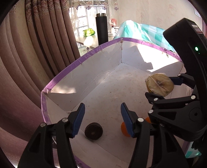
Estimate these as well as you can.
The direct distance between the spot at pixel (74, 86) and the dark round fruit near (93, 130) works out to five inches.
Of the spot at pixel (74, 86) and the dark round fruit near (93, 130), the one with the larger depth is the spot at pixel (74, 86).
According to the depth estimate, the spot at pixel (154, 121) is three inches from the camera.
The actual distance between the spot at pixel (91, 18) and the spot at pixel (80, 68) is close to forty-eight inches.
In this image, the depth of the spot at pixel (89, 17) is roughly thirty-five inches.
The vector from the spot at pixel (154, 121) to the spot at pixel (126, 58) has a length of eleven inches.
